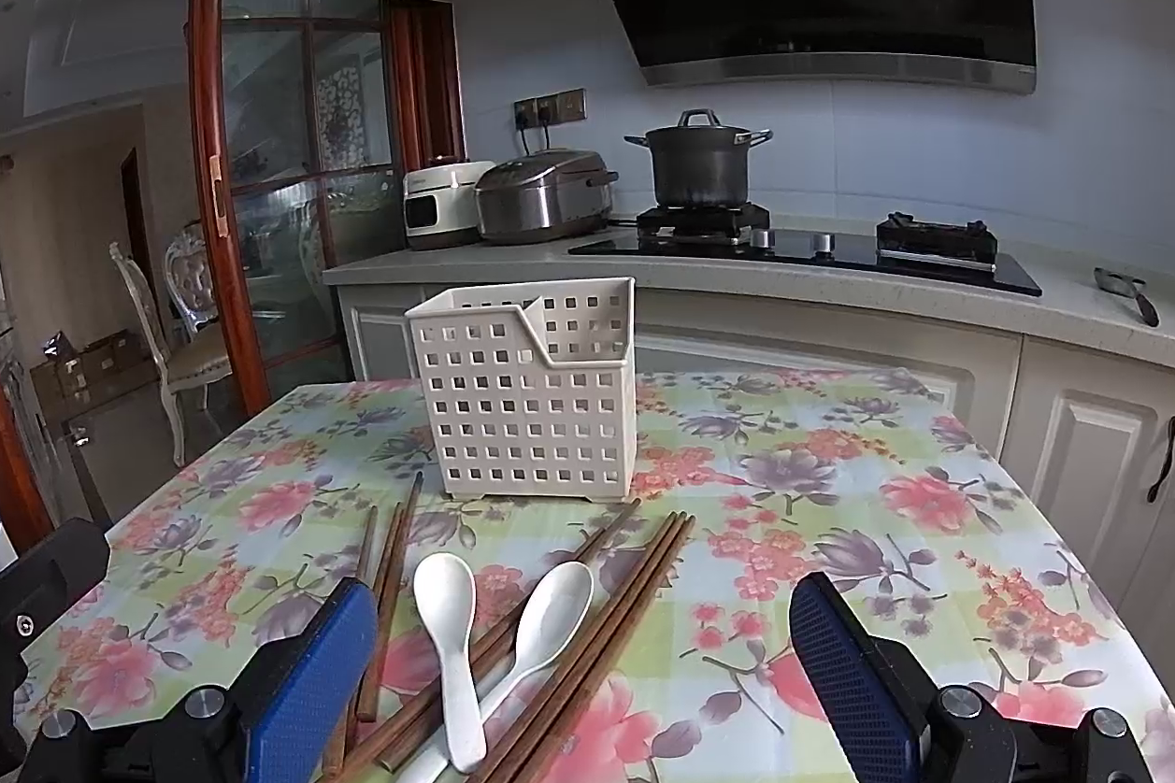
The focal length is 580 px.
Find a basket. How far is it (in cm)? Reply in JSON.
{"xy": [530, 387], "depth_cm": 38.8}
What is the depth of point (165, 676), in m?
0.26
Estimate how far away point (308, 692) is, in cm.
8.2
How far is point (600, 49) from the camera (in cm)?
132.0
